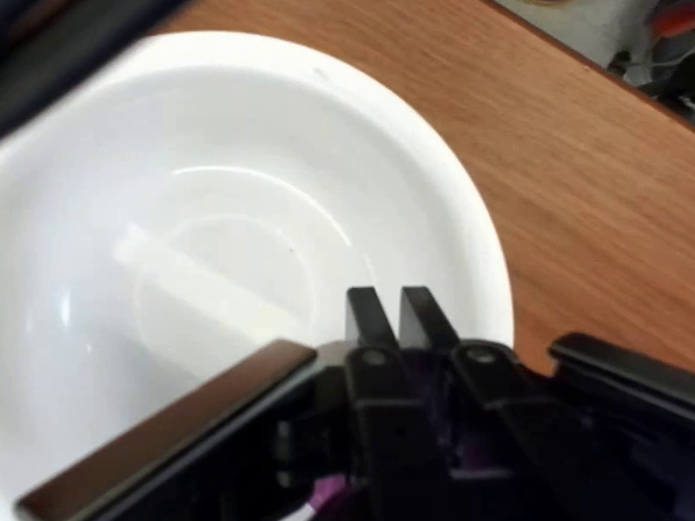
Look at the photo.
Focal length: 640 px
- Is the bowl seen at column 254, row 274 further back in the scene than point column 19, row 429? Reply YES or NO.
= YES
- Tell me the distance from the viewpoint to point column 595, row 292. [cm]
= 29.6
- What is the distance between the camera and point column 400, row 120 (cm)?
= 21.4
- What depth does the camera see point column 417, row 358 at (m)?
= 0.148
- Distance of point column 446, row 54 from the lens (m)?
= 0.278
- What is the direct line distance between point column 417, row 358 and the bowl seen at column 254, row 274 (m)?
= 0.143
